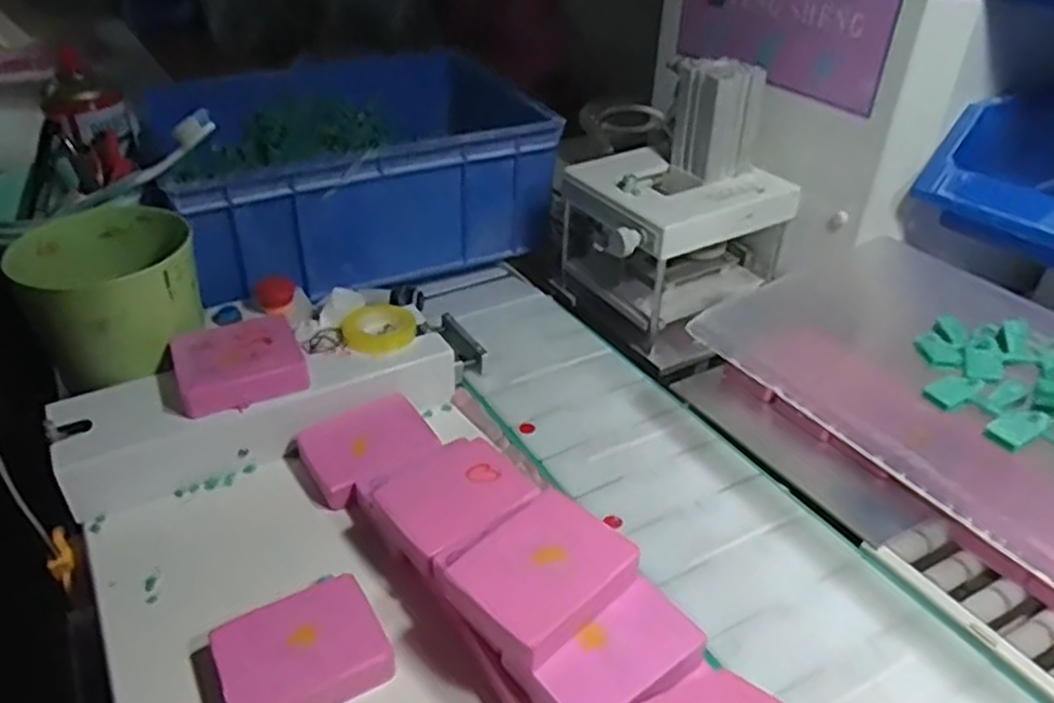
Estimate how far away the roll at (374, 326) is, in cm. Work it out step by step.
Edge pixels: (340, 329), (416, 329)
Physical size ≈ 5.3 cm
Size in pixels = 416 − 340 = 76 px
Focal length ≈ 790 px
Distance from the camera = focal length × physical size ÷ size in pixels = 790 × 5.3 ÷ 76 = 55.1 cm
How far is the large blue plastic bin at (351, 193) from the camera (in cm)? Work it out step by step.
Edge pixels: (147, 193), (558, 149)
Physical size ≈ 39.1 cm
Size in pixels = √((558 − 147)² + (193 − 149)²) = 413 px
Distance from the camera = focal length × physical size ÷ size in pixels = 790 × 39.1 ÷ 413 = 74.8 cm
